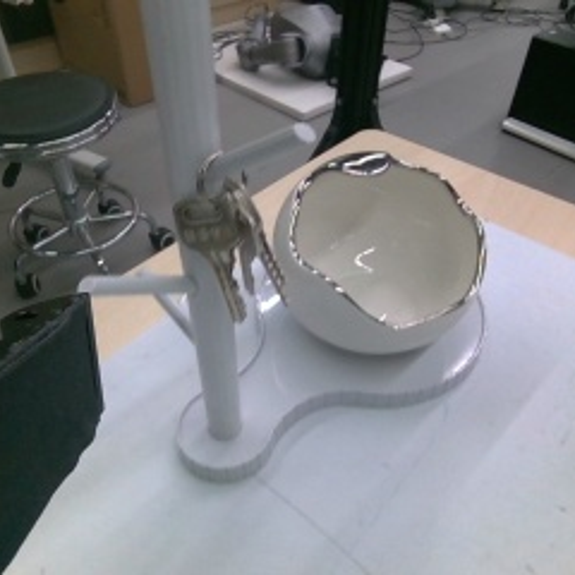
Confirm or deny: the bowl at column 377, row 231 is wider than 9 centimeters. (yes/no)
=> yes
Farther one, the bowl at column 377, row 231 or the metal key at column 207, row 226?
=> the bowl
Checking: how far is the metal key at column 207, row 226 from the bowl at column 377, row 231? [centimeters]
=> 20.6 centimeters
